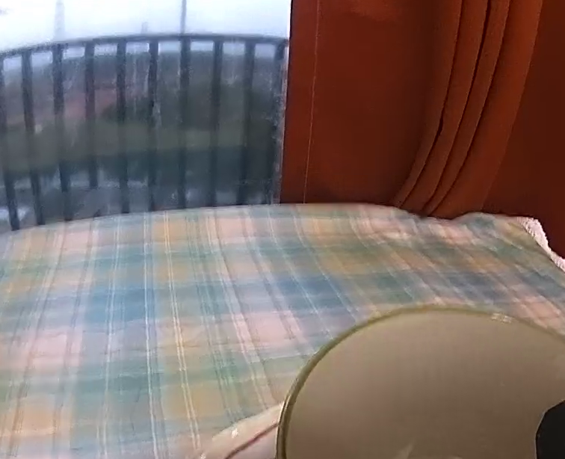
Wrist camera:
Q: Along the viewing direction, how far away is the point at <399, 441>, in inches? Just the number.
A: 5.9
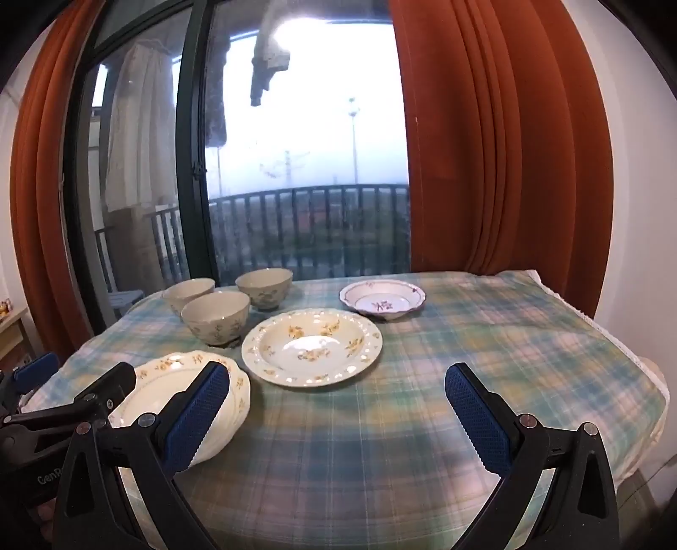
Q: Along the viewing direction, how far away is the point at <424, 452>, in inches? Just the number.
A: 8.4
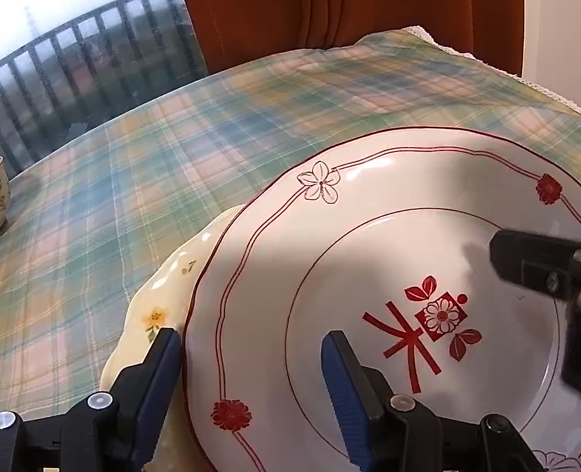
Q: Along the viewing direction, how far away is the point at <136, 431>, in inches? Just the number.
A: 2.3
